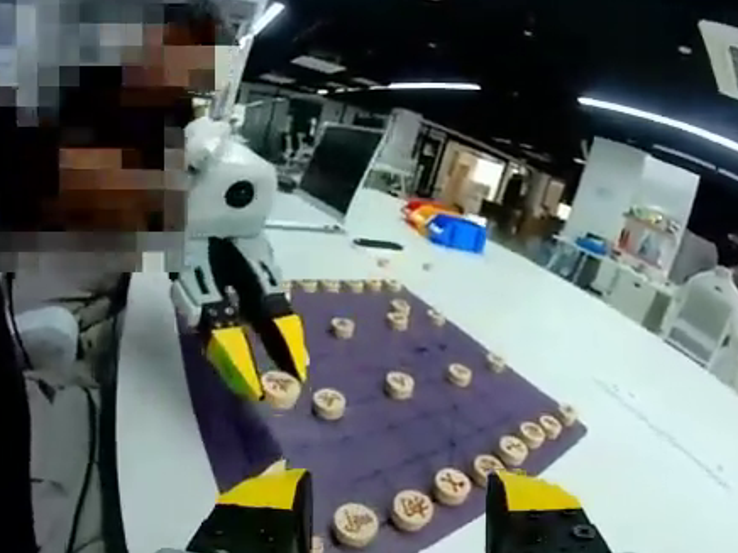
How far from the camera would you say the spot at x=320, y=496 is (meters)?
0.199 m
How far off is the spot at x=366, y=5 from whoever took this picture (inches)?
119.8 in
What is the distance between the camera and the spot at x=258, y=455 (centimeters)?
21.8 cm
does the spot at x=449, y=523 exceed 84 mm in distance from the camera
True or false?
true
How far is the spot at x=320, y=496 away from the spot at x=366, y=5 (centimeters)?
419.5 cm
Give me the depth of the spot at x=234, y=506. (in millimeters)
73 mm
